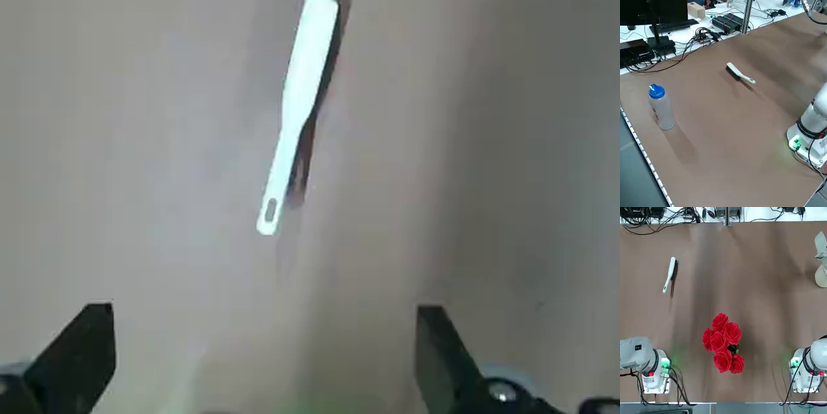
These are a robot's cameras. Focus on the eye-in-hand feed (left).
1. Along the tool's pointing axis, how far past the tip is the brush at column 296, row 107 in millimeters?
440 millimeters.
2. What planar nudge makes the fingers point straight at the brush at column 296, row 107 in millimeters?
Right: 2 millimeters, then up: 41 millimeters.
